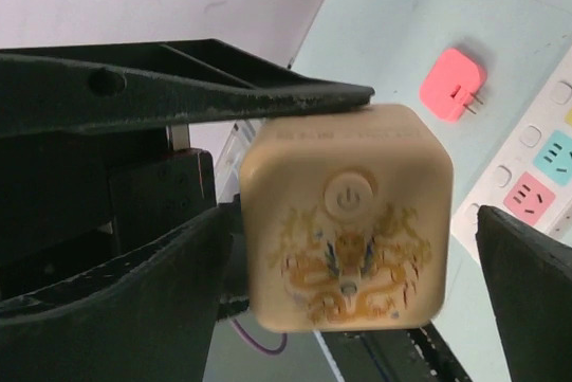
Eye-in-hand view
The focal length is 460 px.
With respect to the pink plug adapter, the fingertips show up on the left side of the frame.
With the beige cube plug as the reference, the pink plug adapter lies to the right in the picture.
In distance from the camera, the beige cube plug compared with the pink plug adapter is closer.
